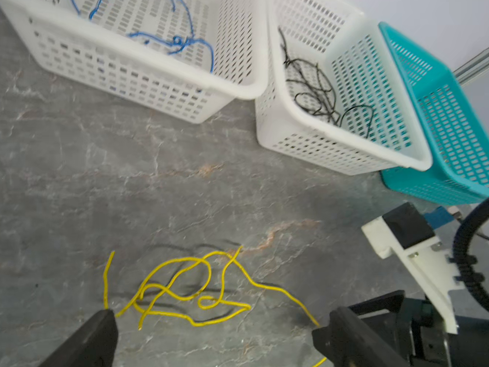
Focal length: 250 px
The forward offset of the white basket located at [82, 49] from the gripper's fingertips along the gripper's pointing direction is 19.1 centimetres.
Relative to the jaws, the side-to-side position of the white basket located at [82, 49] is 11.9 centimetres left.
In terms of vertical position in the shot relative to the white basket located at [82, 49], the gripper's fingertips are further down.
